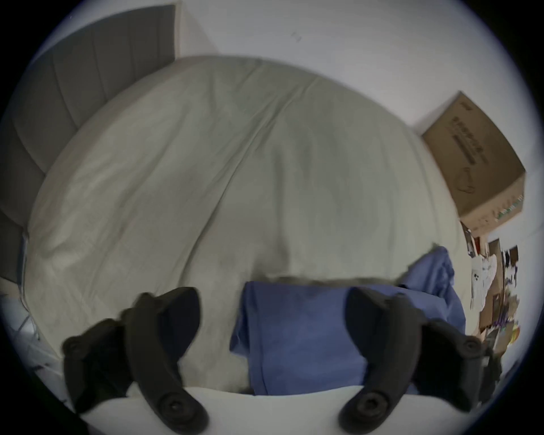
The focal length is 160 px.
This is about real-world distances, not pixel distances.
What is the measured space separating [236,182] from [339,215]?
145mm

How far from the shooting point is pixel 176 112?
0.24 meters

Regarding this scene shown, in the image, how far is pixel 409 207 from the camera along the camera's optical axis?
26.7 centimetres

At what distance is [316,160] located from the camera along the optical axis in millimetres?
246

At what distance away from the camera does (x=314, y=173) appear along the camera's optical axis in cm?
23.3

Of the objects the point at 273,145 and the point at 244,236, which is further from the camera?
the point at 273,145

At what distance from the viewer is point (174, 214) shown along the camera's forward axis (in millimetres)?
162

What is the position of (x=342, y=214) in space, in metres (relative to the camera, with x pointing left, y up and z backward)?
(-0.098, 0.005, -0.211)

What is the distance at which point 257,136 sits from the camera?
0.24m

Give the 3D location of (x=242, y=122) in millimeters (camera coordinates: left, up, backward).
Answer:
(52, 170, -251)

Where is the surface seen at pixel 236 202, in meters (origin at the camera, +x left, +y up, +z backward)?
(0.042, 0.018, -0.184)

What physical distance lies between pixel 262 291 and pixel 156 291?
11.0cm

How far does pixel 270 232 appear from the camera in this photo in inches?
7.02

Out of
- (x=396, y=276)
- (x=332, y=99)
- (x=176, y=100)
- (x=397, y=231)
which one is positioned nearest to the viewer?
(x=396, y=276)

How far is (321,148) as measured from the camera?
0.868 feet

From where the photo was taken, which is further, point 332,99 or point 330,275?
point 332,99

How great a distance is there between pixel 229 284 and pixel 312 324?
9.2cm

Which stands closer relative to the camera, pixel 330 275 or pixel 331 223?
pixel 330 275

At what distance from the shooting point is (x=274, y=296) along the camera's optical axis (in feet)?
0.47

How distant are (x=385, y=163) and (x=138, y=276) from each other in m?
0.49

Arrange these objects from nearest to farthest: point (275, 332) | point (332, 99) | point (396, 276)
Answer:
point (275, 332) → point (396, 276) → point (332, 99)

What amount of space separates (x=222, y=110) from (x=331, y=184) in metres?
0.25

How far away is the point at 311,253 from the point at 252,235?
70 millimetres
